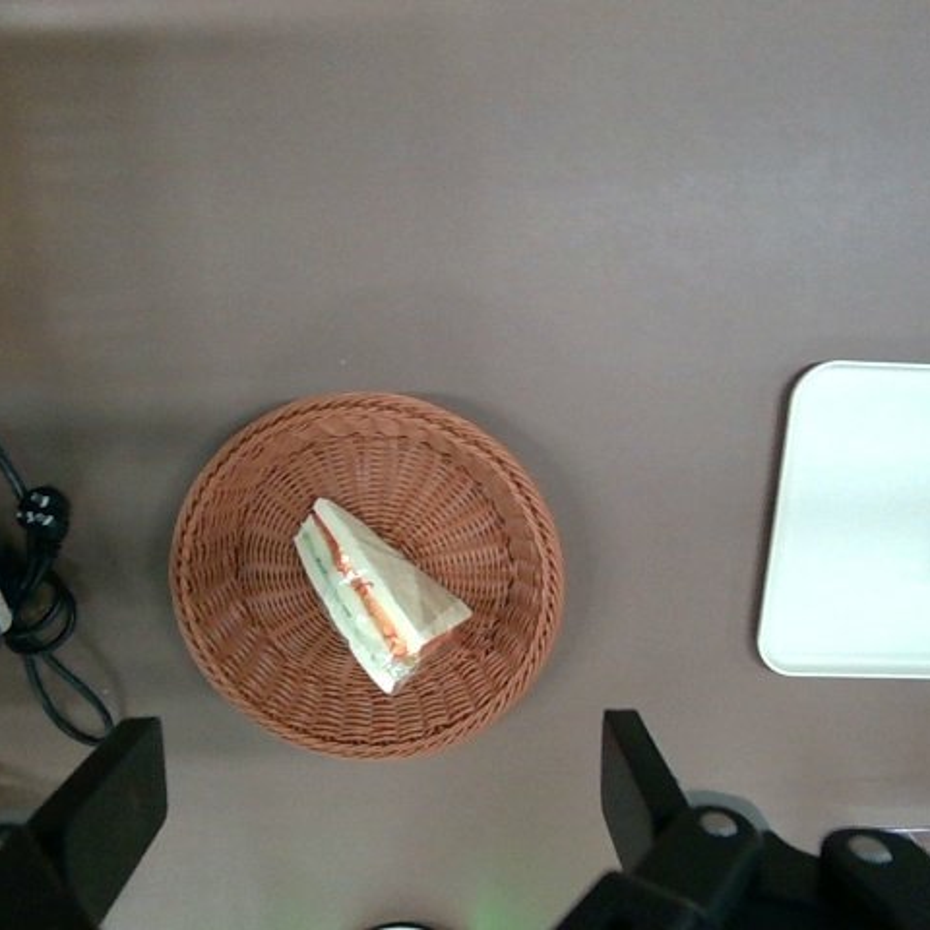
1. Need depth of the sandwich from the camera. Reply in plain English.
Roughly 515mm from the viewpoint.
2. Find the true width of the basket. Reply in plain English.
That'd be about 293mm.
